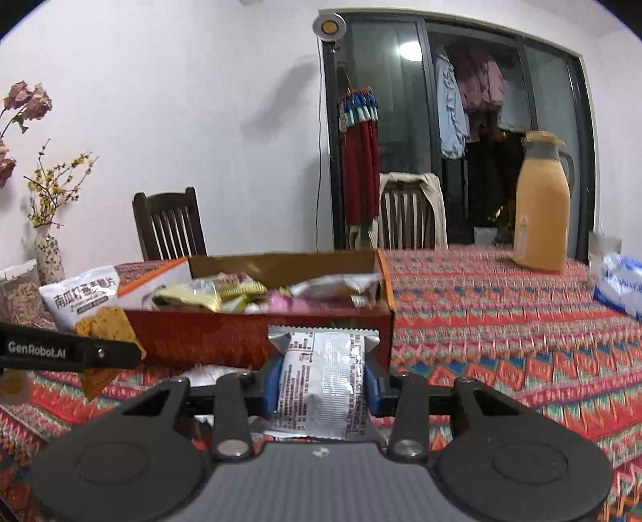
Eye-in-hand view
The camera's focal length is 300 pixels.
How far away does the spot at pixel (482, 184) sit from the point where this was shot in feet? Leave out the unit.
10.4

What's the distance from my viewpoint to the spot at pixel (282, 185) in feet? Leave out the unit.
6.4

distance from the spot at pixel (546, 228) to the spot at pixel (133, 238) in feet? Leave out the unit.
4.1

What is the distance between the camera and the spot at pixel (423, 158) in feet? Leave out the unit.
6.3

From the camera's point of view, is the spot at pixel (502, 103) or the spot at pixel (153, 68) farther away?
spot at pixel (502, 103)

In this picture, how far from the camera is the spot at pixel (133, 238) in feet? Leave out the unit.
3.0

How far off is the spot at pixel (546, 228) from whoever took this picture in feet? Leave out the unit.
1.6

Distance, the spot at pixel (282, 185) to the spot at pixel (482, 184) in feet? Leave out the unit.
8.6

